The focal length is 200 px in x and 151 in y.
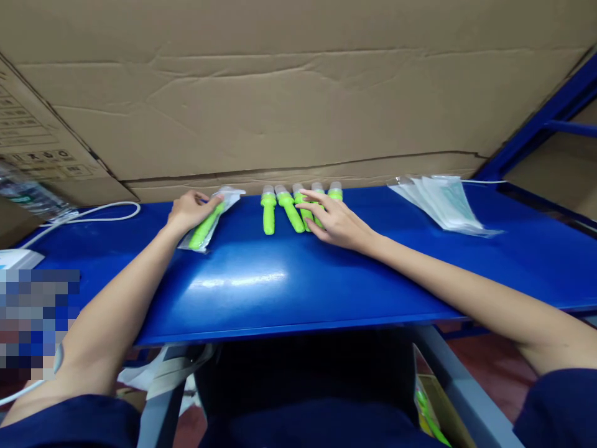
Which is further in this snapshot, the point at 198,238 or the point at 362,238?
the point at 198,238

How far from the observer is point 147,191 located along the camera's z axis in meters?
0.46

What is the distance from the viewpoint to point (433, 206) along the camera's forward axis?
0.45m

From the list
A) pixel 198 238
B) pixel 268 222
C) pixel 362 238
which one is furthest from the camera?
pixel 268 222

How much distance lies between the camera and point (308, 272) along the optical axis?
0.32 m

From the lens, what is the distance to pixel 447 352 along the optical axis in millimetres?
403

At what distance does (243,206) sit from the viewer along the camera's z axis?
1.426 ft

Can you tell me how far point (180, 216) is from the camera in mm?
312

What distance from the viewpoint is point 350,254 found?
0.35m

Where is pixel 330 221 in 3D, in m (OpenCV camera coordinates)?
(0.046, -0.006, 0.295)

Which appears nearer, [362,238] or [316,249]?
[362,238]

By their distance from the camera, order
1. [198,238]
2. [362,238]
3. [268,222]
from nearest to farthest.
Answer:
[362,238], [198,238], [268,222]

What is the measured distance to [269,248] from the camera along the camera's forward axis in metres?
0.36

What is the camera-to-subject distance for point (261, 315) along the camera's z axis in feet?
0.86

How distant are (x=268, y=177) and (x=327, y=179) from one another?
0.15 meters

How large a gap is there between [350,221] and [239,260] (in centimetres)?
20.1

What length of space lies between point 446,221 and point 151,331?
535 mm

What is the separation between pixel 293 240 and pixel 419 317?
22.9 cm

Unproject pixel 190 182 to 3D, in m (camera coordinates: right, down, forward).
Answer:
(-0.263, -0.134, 0.454)

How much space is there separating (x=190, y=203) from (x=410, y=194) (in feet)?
1.59

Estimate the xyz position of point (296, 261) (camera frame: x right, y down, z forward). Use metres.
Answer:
(-0.004, 0.084, 0.336)

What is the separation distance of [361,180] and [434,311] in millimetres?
390

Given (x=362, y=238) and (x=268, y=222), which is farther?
(x=268, y=222)
